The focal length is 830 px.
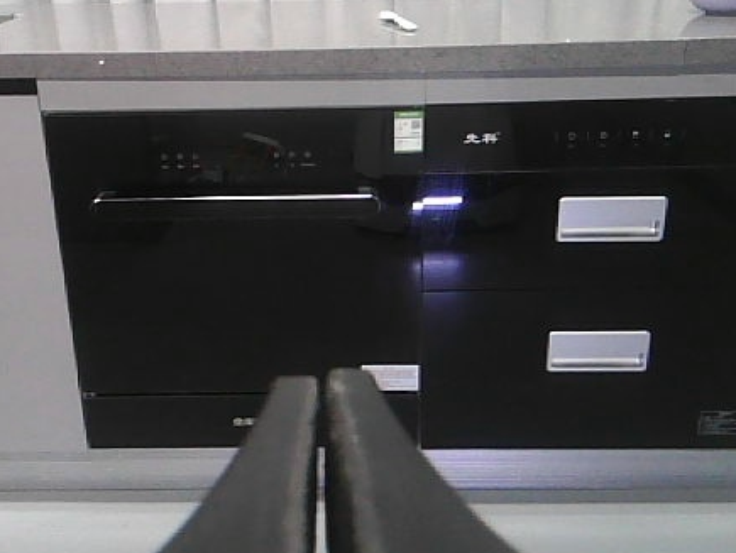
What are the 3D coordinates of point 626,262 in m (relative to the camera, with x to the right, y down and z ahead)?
(0.406, -0.023, 1.368)

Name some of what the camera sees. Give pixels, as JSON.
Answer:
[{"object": "small pale spoon", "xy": [398, 17]}, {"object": "grey countertop", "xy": [219, 26]}]

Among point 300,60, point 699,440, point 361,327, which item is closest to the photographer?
point 300,60

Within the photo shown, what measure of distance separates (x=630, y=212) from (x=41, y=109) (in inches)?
35.63

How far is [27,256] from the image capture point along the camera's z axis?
4.346ft

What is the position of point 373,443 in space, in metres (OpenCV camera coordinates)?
(0.000, 0.019, 0.097)

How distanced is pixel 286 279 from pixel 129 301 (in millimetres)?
262

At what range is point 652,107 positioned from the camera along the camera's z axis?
1.227 m

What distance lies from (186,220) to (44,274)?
251 mm

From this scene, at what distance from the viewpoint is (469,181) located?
1.273 metres

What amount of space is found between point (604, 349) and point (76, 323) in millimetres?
872

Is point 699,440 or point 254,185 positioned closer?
point 254,185

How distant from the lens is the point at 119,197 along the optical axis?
1292 mm

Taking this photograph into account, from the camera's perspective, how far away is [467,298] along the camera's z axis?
54.91 inches

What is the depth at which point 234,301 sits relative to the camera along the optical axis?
1376 mm

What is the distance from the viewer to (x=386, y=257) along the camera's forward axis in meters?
1.352

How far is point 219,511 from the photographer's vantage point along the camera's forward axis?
83mm

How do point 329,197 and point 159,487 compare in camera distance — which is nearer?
point 329,197
